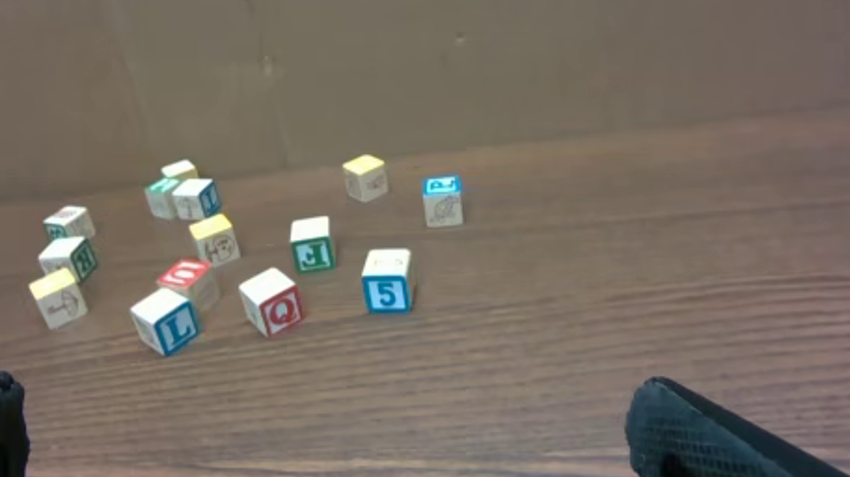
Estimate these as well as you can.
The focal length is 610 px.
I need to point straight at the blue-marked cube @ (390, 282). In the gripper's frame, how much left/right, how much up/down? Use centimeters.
right: 3.0 cm, down: 15.0 cm

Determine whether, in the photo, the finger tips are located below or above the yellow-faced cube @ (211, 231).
below

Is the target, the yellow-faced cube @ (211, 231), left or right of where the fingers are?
left

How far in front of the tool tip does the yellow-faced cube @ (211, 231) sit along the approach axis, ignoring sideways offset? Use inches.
14.0 in

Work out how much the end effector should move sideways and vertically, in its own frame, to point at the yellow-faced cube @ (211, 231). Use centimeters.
left: 10.7 cm, down: 16.6 cm

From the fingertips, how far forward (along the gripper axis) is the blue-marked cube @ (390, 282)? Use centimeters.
26.1 cm

